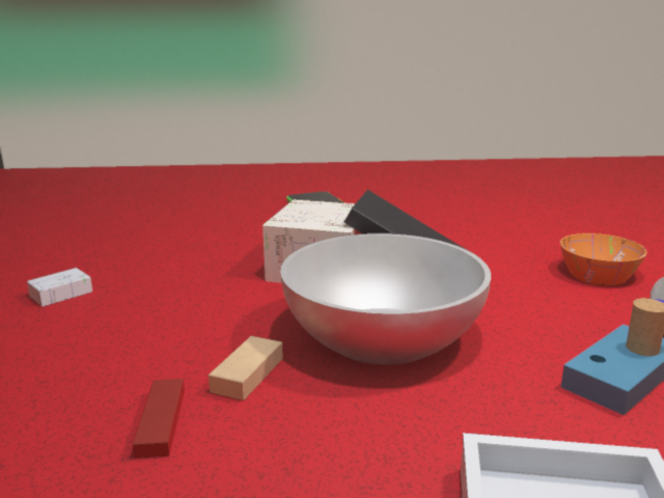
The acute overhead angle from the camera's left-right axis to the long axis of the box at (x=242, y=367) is 68 deg.
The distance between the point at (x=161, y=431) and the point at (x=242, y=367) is 8.8 cm.
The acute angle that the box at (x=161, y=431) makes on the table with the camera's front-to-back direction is 5 deg.
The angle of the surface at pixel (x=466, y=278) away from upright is 18 deg.
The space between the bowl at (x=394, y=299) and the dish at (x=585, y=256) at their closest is 15.7 cm.
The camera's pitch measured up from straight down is 70 deg.
